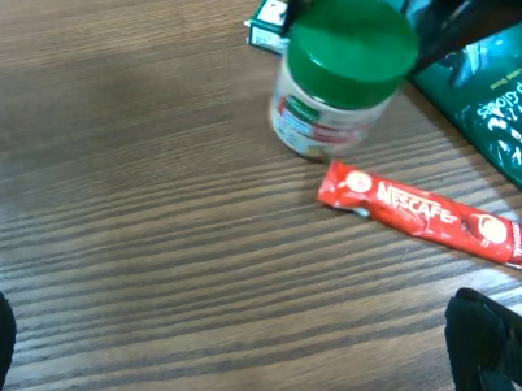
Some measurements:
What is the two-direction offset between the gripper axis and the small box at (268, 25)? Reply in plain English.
For the TCP to aim directly at the small box at (268, 25), the required in-plane correction is 1.0 inches to the right and 1.1 inches up.
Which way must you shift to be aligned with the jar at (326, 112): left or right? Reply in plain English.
In this image, the jar at (326, 112) sits on the gripper's right.
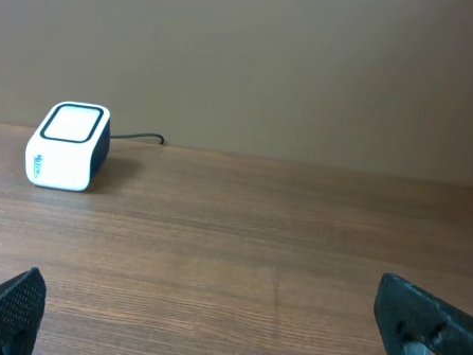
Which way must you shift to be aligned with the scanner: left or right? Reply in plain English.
In this image, the scanner sits on the gripper's left.
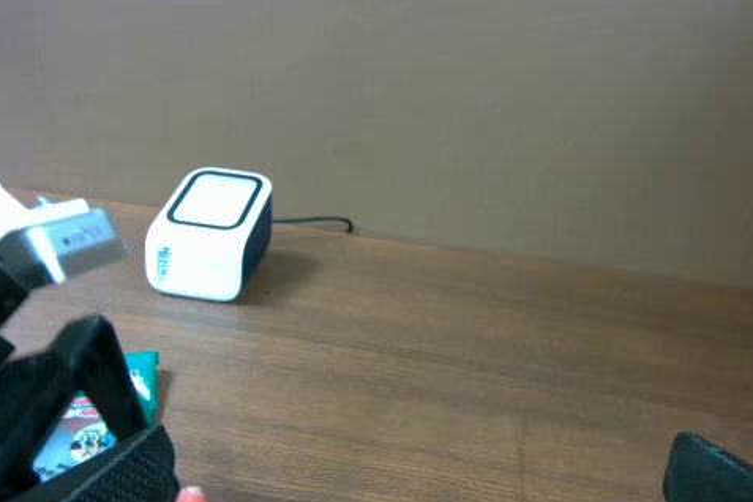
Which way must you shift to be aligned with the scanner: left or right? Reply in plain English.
In this image, the scanner sits on the gripper's left.
